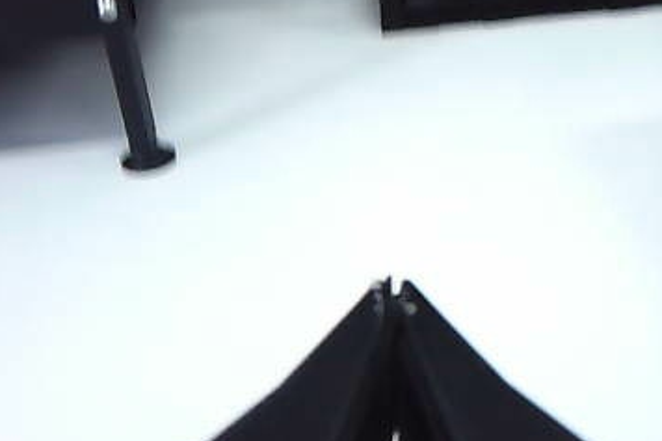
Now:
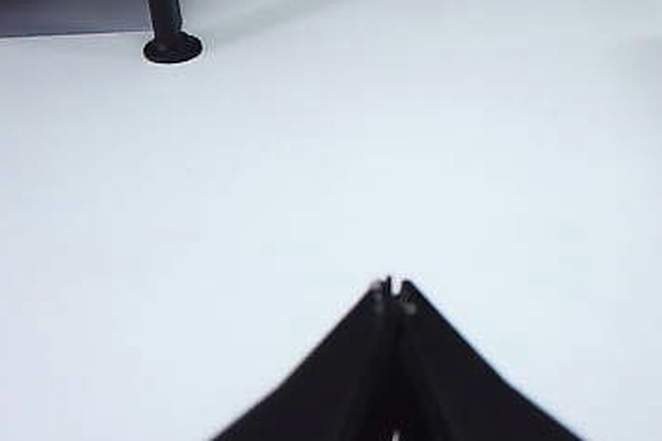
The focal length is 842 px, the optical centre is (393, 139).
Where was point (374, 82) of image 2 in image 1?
[340, 182]
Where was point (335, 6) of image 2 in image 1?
[302, 104]
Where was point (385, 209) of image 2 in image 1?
hidden
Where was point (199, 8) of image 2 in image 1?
[173, 112]
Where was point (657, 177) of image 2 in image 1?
[605, 268]
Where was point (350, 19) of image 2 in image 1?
[316, 117]
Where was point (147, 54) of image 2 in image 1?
[123, 163]
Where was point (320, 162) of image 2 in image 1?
[290, 269]
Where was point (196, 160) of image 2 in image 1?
[172, 274]
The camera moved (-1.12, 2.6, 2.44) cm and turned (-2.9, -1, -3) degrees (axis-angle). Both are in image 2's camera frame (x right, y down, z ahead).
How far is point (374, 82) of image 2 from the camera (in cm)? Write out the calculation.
Match in image 1: (340, 182)
Lens distortion: small
Corrected for the turn = (340, 182) rotated by (2.9, 1, 3) degrees = (354, 137)
Parallax in y = 137 - 82 = 55 px
Pixels from centre = 137 - 139 = -2 px
Depth = (focal length * move down - pixels from centre * move ahead) / parallax = (842 * 2.6 - (-2) * 2.44) / 55 = (2189.2 - (-4.88)) / 55 = 2194.08 / 55 = 39.9 cm
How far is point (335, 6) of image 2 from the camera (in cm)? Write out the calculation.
Match in image 1: (302, 104)
Lens distortion: small
Corrected for the turn = (302, 104) rotated by (2.9, 1, 3) degrees = (320, 57)
Parallax in y = 57 - 6 = 51 px
Pixels from centre = 57 - 139 = -82 px
Depth = (focal length * move down - pixels from centre * move ahead) / parallax = (842 * 2.6 - (-82) * 2.44) / 51 = (2189.2 - (-200.08)) / 51 = 2389.28 / 51 = 46.8 cm
